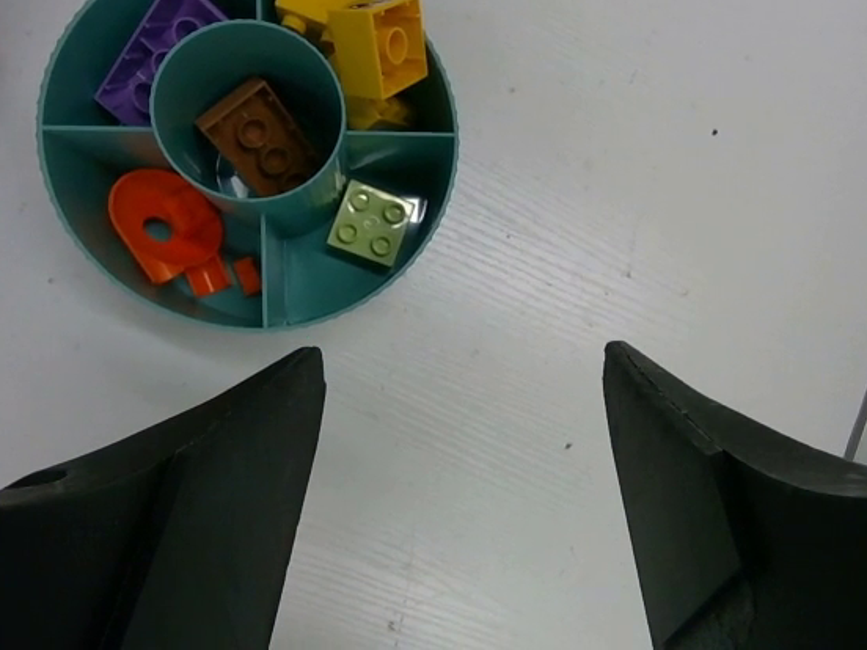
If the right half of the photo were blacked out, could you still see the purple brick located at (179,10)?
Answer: yes
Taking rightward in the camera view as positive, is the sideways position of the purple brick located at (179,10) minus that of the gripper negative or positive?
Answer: negative
